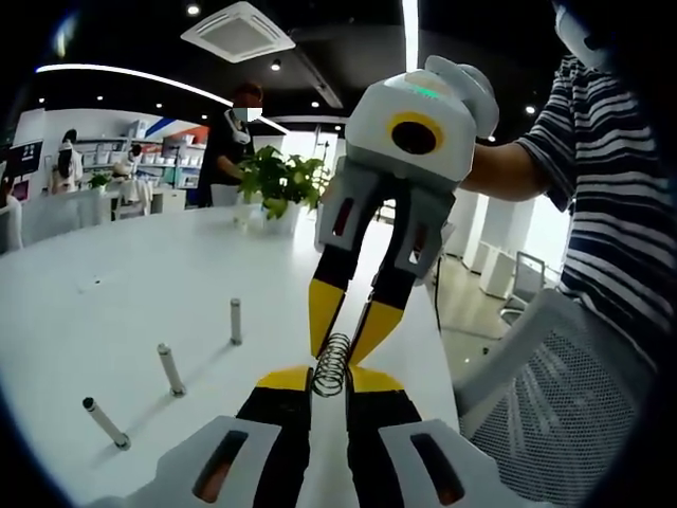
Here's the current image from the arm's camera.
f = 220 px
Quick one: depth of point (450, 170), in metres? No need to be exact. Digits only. 0.10
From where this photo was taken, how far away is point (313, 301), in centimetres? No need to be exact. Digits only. 13
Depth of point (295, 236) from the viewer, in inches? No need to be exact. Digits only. 32
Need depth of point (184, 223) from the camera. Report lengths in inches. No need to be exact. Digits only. 29
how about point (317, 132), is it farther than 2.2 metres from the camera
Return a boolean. true
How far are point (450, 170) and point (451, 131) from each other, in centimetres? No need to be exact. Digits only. 3
